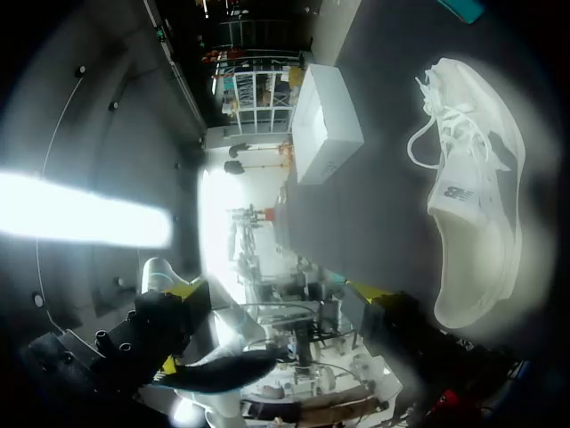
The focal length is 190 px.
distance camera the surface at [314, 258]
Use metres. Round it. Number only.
1.0
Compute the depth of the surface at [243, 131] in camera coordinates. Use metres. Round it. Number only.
4.9
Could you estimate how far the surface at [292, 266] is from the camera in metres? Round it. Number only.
4.4
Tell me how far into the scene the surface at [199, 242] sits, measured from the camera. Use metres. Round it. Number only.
4.7
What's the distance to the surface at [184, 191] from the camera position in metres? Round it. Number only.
4.7
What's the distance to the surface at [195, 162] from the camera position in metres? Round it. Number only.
4.8
